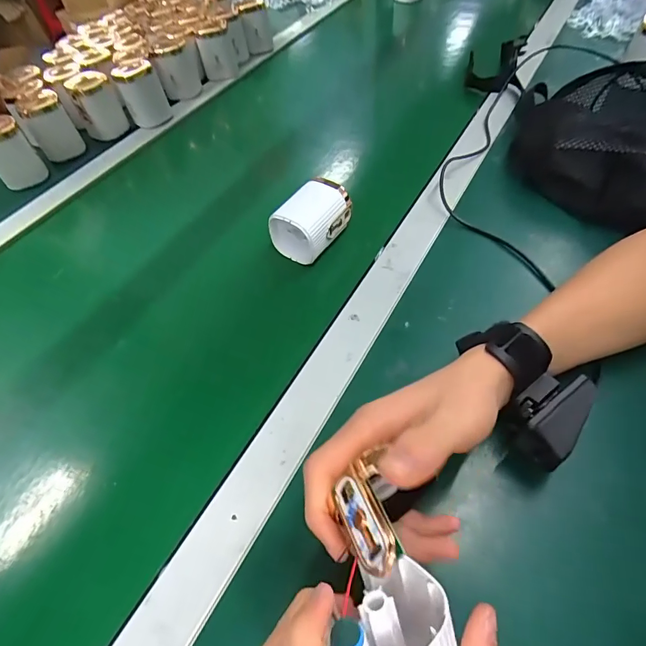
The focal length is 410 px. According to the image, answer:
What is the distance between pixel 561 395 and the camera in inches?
10.66

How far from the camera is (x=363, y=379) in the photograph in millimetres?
338

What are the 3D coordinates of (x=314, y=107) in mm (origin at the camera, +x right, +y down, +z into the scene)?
(-16, -397, 761)

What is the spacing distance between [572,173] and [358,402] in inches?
12.75

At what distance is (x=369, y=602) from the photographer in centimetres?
18.3

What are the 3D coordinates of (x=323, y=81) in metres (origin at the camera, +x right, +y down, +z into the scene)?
(0.001, -0.421, 0.717)

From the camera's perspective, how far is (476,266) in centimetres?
39.3

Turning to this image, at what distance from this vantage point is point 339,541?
204 millimetres

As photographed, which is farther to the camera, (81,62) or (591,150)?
(81,62)

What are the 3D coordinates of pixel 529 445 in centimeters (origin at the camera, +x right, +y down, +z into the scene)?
(13.0, 7.7, 25.9)

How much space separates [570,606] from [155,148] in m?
0.716

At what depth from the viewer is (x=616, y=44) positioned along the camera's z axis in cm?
64.5

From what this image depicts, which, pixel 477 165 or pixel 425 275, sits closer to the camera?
pixel 425 275

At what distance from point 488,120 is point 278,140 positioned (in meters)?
0.407

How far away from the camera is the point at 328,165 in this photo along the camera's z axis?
2.763ft

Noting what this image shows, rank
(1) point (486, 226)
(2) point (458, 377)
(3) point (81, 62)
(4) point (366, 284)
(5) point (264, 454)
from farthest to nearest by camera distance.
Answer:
(3) point (81, 62) → (1) point (486, 226) → (4) point (366, 284) → (5) point (264, 454) → (2) point (458, 377)

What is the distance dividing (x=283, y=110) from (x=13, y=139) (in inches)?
17.12

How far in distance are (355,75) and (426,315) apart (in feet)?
1.743

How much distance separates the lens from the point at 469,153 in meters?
0.490

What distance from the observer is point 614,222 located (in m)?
0.394

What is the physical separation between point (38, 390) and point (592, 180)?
0.998 meters

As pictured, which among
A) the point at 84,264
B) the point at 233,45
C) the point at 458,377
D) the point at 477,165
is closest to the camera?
the point at 458,377

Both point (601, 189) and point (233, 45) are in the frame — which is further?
point (233, 45)
